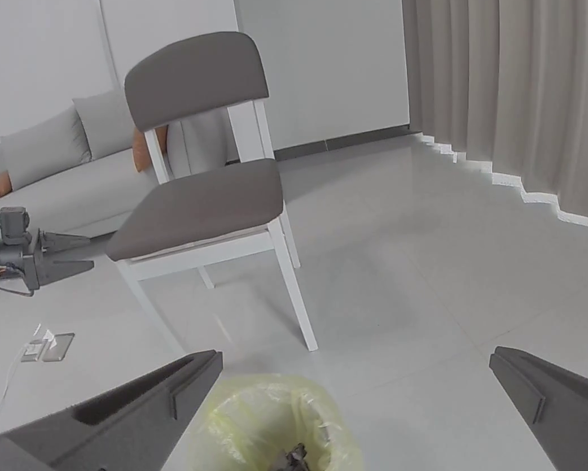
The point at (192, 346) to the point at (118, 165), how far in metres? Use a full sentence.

Going straight from the point at (192, 346) to the point at (118, 165) covers 1.00 m.

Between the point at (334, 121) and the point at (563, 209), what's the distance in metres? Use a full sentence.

The straight-line distance between the point at (334, 121) and the point at (563, 209) is 1.59 m.

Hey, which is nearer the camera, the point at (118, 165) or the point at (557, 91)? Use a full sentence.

Of the two, the point at (118, 165) and the point at (557, 91), the one nearest the camera is the point at (557, 91).

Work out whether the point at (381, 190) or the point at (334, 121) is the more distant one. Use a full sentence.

Of the two, the point at (381, 190) and the point at (334, 121), the farther is the point at (334, 121).

